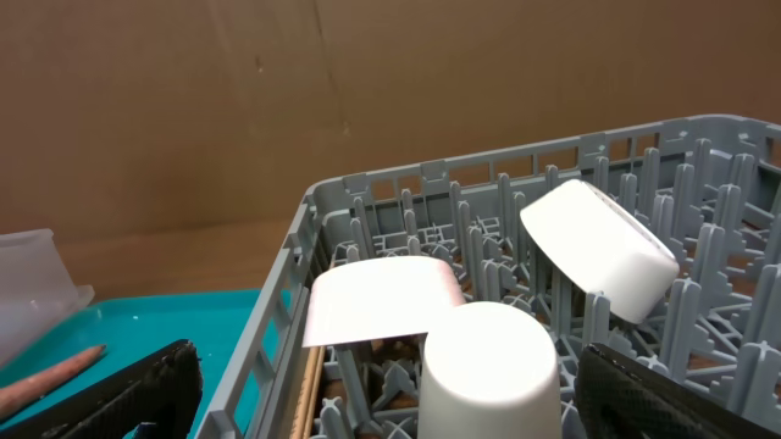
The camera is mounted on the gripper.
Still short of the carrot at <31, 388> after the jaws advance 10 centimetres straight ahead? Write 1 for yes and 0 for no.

1

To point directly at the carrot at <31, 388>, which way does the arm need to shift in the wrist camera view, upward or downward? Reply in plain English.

The answer is down.

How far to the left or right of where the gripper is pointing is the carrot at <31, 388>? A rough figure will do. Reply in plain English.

33 centimetres left, more or less.

